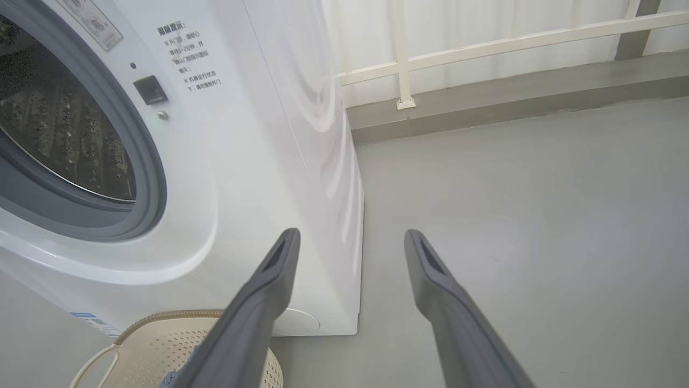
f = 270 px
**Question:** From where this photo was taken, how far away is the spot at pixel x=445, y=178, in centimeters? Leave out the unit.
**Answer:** 74.6

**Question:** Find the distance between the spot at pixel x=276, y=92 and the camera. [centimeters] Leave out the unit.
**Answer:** 24.2

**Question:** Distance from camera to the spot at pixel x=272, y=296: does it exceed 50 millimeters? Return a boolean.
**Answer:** true

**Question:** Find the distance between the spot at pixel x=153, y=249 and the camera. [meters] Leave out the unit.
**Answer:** 0.368

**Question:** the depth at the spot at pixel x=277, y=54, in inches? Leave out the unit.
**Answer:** 9.7

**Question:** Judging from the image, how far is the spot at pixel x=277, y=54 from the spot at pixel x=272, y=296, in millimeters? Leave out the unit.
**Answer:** 240

